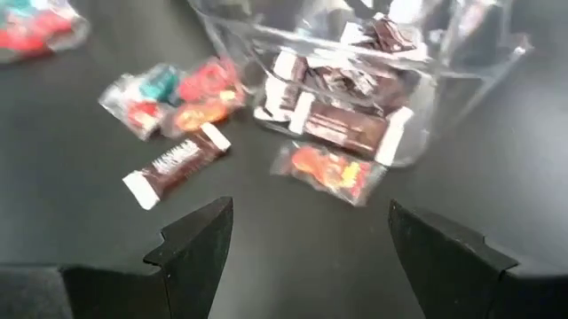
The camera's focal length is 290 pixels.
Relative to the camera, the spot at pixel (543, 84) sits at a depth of 238 mm.
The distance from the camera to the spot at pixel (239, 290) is 181 mm.
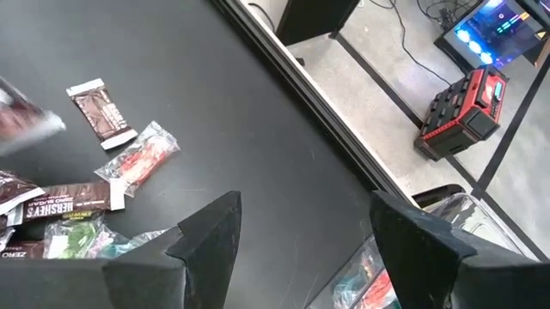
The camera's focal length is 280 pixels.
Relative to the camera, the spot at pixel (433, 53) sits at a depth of 2165 mm.
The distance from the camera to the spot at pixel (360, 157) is 352 mm.
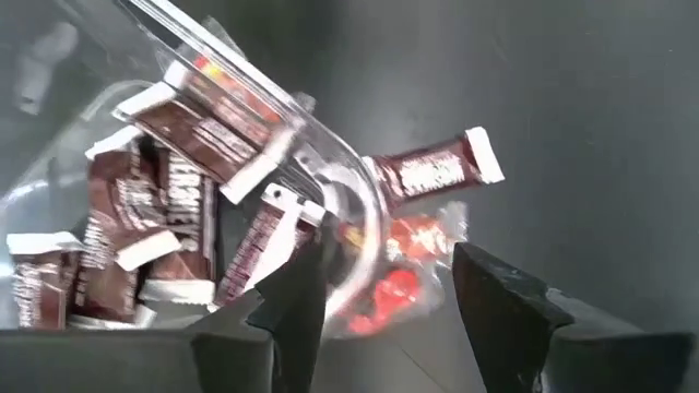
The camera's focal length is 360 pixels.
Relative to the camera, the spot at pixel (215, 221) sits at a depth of 186 mm.
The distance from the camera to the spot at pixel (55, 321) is 160 mm.
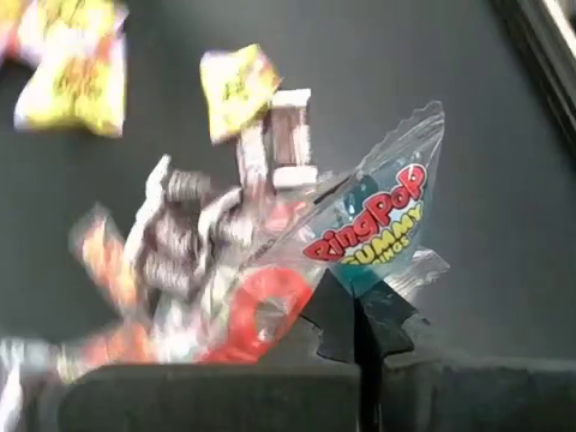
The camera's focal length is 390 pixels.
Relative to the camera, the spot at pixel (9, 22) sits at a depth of 315 mm.
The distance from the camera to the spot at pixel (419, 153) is 86 mm.
